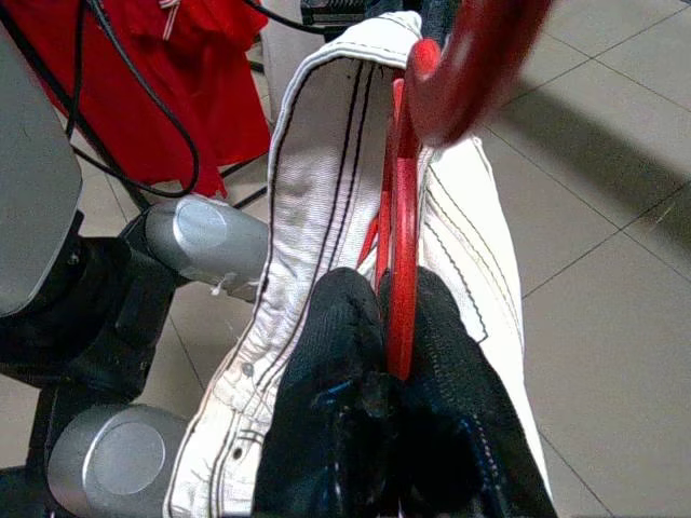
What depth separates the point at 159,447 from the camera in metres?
0.326

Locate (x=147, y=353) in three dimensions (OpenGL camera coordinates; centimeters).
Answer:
(-16.8, -8.5, -36.9)

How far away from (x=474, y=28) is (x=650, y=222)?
131.1cm

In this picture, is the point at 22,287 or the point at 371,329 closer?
the point at 371,329

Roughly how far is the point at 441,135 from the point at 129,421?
1.157 ft

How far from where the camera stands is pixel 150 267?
38.6cm

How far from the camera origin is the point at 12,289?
233 millimetres

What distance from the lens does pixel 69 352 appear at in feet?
1.032

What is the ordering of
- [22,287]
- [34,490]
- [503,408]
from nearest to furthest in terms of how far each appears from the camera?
1. [503,408]
2. [22,287]
3. [34,490]

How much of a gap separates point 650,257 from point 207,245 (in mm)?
1090

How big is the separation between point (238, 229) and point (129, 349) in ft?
0.541

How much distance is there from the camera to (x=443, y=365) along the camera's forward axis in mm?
63

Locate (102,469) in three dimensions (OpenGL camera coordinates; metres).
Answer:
(-0.175, -0.157, -0.312)

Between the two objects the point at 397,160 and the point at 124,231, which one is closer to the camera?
the point at 397,160

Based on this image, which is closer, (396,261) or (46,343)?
(396,261)

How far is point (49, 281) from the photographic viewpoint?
0.887ft

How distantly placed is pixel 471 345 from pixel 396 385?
1.4cm

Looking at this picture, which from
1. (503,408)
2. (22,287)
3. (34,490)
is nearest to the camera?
(503,408)

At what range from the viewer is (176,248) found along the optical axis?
16.77 inches

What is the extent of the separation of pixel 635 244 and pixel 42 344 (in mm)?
1230

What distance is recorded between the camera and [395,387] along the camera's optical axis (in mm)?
63

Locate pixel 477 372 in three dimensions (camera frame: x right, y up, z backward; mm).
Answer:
(19, -17, -62)

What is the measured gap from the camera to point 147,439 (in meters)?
0.327
